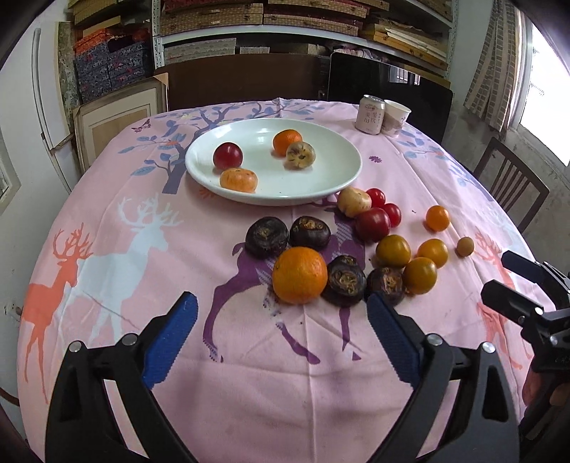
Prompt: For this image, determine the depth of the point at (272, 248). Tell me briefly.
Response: That's 20.0 cm.

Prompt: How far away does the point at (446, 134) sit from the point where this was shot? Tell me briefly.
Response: Roughly 117.4 cm from the viewpoint.

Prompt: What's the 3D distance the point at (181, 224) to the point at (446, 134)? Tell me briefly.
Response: 180.6 cm or so.

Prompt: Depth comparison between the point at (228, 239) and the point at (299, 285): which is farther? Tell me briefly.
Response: The point at (228, 239) is further away.

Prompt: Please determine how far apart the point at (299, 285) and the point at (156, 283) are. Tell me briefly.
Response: Close to 13.5 cm.

